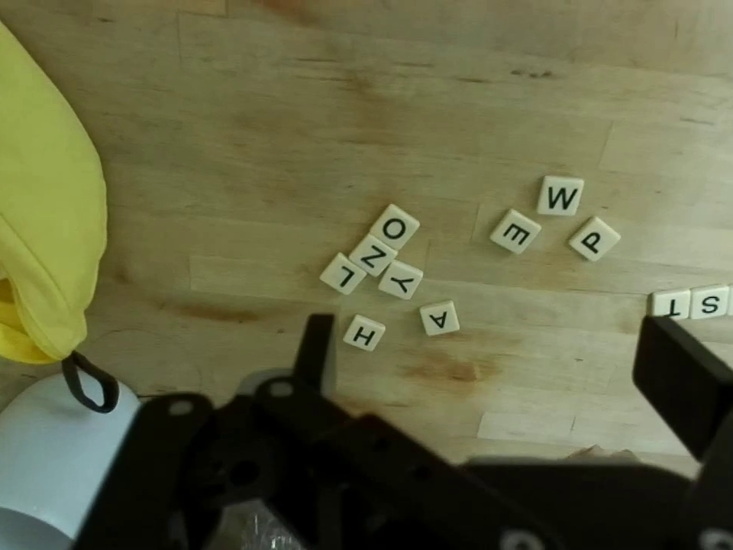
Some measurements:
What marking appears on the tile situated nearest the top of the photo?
A black letter W
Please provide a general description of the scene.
Several small cream-coloured letter tiles are scattered across a flat surface viewed from above. A yellow item with a dark loop and a rounded white object are partly visible at the left. Black gripper parts extend across the lower portion of the view.
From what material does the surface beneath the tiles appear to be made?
The surface appears to be made of light-coloured wood.
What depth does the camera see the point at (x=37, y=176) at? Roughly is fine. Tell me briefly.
0.24 metres.
